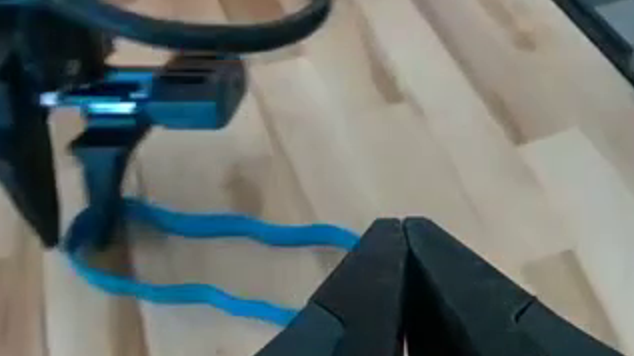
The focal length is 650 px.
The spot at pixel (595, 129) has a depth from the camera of 373 millimeters.
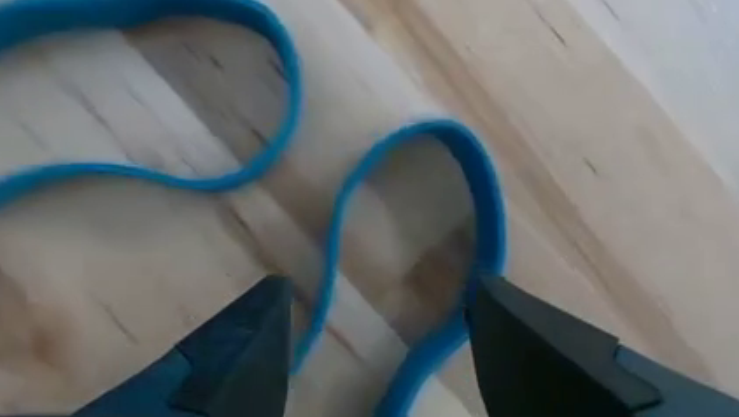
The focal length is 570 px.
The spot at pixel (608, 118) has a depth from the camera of 147 millimeters.
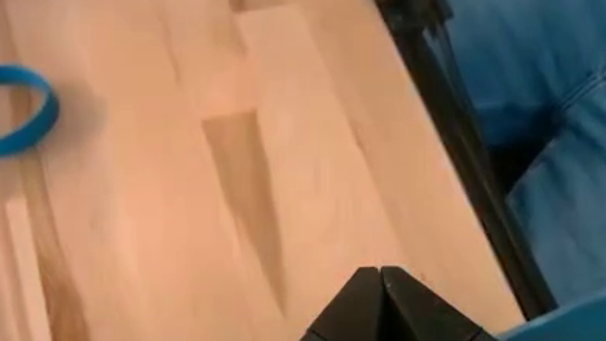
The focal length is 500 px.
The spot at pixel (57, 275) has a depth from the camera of 244 millimeters.
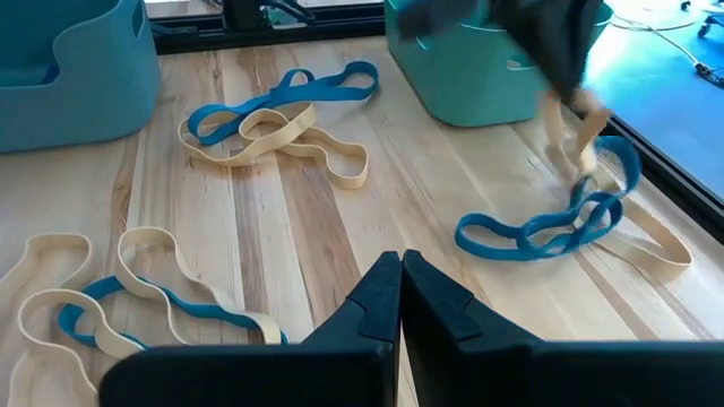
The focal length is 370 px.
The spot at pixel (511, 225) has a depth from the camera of 325 millimeters.
